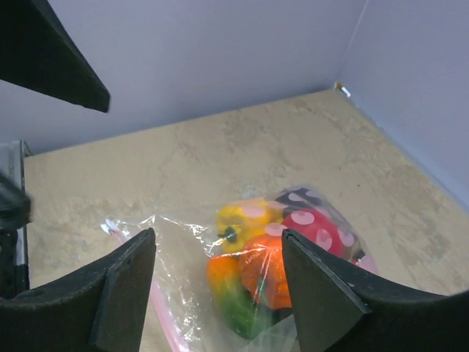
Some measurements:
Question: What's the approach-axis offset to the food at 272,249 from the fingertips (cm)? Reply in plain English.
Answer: The along-axis distance from the fingertips to the food at 272,249 works out to 8.8 centimetres.

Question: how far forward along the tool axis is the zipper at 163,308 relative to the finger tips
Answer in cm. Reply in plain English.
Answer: The approach depth from the fingertips to the zipper at 163,308 is about 3.7 centimetres.

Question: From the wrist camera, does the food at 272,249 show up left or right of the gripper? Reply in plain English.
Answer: With the gripper as reference, the food at 272,249 sits to the right.

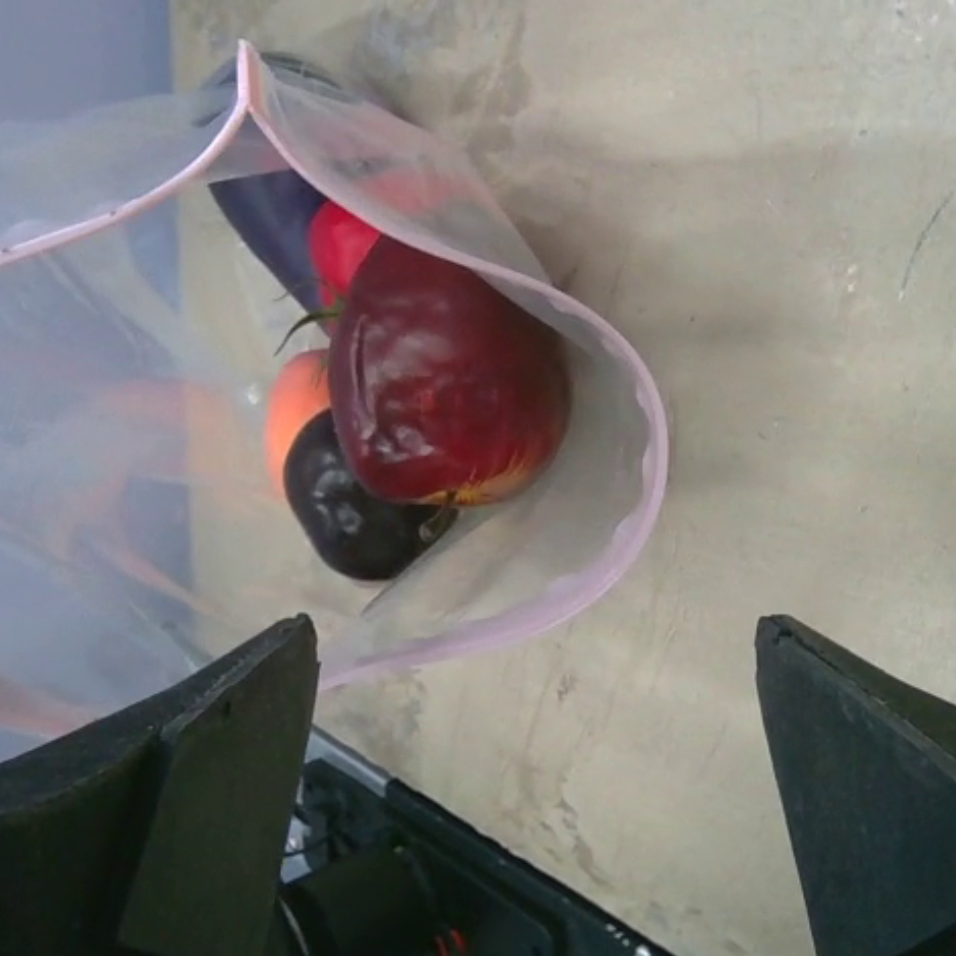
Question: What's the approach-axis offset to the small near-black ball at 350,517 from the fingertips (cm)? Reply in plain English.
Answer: The along-axis distance from the fingertips to the small near-black ball at 350,517 works out to 11.5 centimetres.

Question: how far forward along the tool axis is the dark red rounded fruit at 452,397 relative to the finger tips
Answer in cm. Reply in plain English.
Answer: The approach depth from the fingertips to the dark red rounded fruit at 452,397 is about 9.5 centimetres.

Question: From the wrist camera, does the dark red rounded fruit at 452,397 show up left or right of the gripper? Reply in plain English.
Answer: With the gripper as reference, the dark red rounded fruit at 452,397 sits to the left.

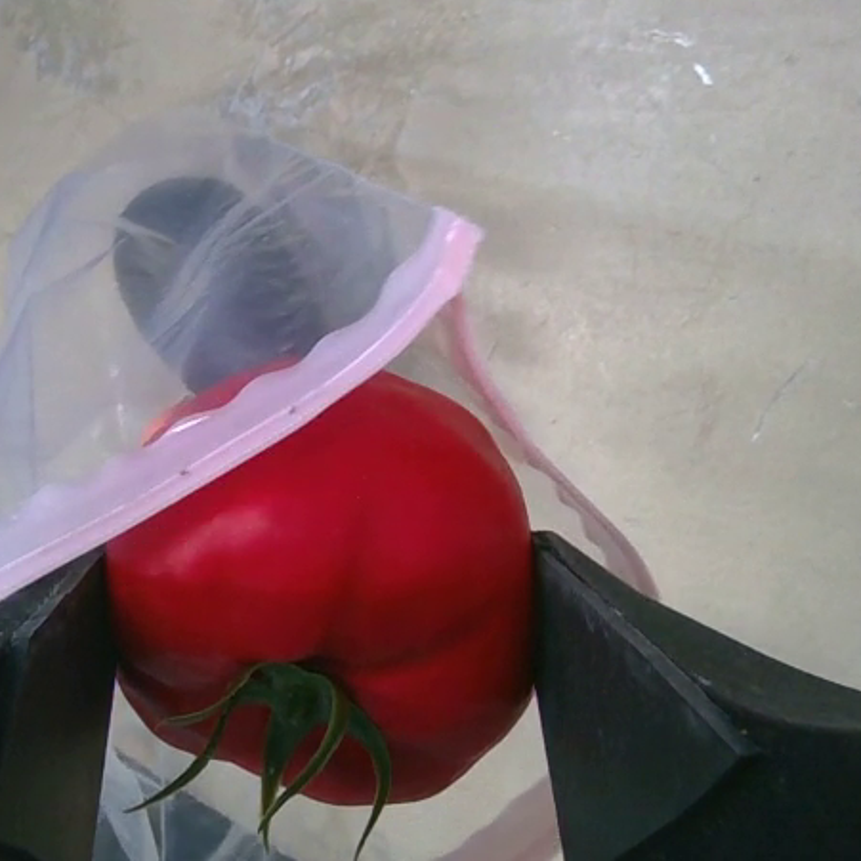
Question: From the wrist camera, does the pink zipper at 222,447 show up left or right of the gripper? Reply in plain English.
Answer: With the gripper as reference, the pink zipper at 222,447 sits to the left.

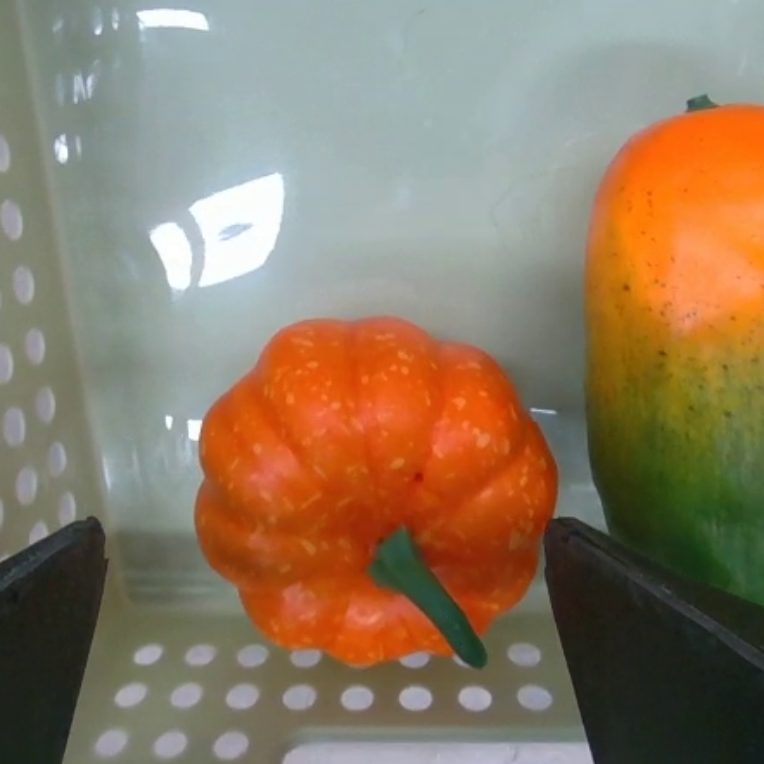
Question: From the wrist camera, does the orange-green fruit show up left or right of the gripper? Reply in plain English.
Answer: With the gripper as reference, the orange-green fruit sits to the right.

